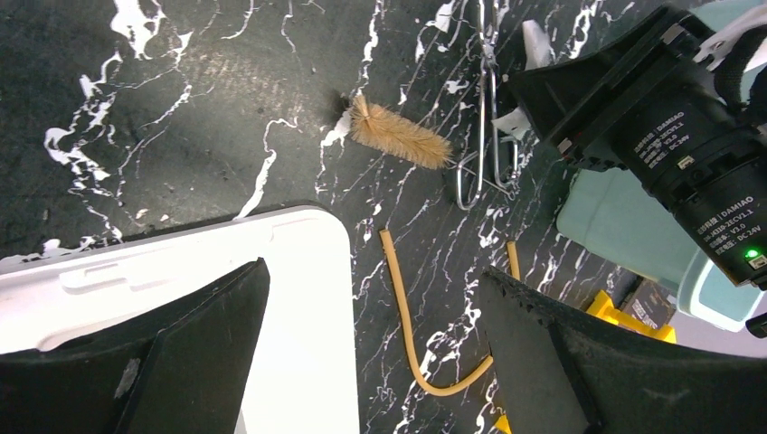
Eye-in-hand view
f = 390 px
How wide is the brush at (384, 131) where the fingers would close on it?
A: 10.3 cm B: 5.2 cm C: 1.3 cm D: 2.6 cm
D

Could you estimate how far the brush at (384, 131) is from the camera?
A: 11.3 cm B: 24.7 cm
B

